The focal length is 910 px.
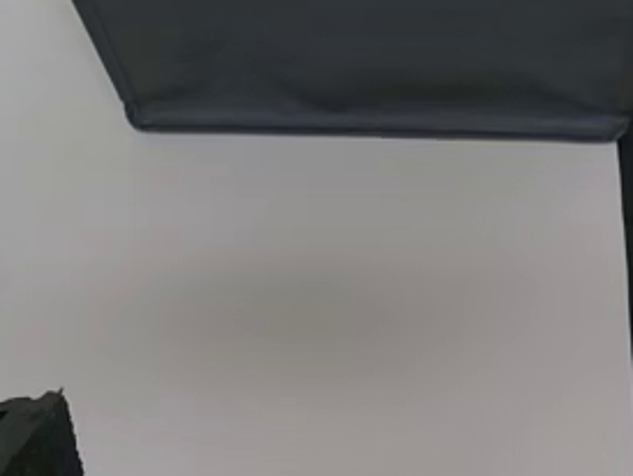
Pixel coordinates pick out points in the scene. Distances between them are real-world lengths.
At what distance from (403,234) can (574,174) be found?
10.7 centimetres

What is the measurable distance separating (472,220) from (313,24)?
0.440ft

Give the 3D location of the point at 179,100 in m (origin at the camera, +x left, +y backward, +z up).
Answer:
(0.077, -0.559, 0.078)

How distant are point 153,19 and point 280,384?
200 mm

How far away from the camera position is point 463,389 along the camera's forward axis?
457 mm

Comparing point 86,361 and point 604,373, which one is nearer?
point 604,373

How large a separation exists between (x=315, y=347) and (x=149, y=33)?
18.8 centimetres

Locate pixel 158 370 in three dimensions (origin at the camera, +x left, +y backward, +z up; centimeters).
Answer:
(8.1, -48.6, -7.0)

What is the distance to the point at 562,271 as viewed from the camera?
0.49m

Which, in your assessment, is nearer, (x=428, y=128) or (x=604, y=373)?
(x=604, y=373)

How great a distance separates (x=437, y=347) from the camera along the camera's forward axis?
0.47 m

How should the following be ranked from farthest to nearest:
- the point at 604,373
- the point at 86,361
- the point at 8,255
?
the point at 8,255 > the point at 86,361 > the point at 604,373

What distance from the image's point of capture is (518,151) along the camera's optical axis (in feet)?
1.75

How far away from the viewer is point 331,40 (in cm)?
50.0

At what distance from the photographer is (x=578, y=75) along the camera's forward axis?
0.49 meters

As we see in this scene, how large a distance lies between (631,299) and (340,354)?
0.16 meters

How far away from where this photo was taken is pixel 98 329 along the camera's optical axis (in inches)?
19.88

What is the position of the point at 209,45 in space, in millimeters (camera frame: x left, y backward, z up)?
(55, -517, 101)

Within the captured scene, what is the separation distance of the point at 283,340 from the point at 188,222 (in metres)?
0.10

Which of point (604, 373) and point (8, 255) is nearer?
point (604, 373)

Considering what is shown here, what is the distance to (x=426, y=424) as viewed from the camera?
1.475 feet

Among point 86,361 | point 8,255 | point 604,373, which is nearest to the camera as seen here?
point 604,373

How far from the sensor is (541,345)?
465 mm
